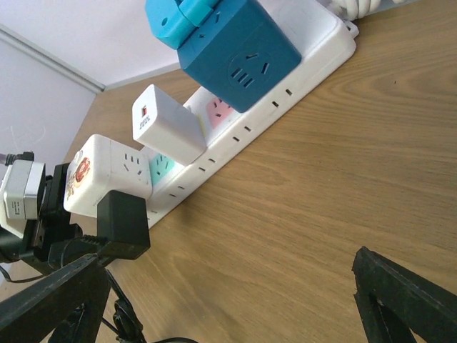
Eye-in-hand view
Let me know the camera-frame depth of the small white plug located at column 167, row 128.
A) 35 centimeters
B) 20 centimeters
B) 20 centimeters
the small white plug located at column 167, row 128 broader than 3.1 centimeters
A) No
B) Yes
B) Yes
